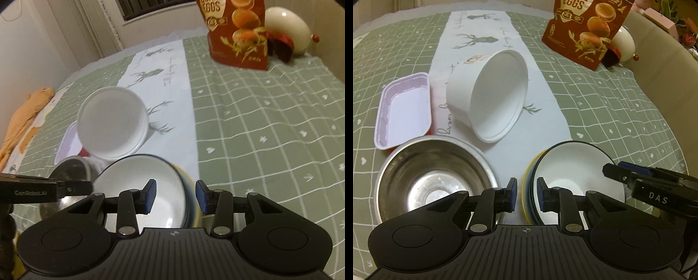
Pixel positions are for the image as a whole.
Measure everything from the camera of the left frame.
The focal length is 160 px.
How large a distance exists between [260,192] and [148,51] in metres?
0.940

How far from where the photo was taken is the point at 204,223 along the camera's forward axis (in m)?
0.201

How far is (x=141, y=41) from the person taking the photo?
1.838 meters

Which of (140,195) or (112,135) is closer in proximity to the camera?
(140,195)

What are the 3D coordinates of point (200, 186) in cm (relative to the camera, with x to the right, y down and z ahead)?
(1.9, 3.1, 11.5)

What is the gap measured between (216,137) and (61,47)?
206.3 centimetres

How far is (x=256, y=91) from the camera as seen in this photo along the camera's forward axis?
35.1 centimetres

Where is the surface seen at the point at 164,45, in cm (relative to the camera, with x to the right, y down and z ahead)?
(-6.1, -58.9, 81.6)

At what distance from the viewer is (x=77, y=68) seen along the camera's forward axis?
1.583 metres

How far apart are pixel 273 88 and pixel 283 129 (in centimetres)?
15.3

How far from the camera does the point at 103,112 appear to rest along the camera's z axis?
11.23 inches

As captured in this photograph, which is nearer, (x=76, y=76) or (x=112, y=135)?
(x=112, y=135)

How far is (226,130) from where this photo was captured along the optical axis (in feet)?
0.990

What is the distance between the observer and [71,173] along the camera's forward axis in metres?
0.312

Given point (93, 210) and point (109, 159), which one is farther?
point (109, 159)

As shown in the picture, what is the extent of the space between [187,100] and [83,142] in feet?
0.868

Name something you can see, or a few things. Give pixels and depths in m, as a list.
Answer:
- checked tablecloth [269,129]: 0.269 m

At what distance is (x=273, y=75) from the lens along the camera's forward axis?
37.7 centimetres
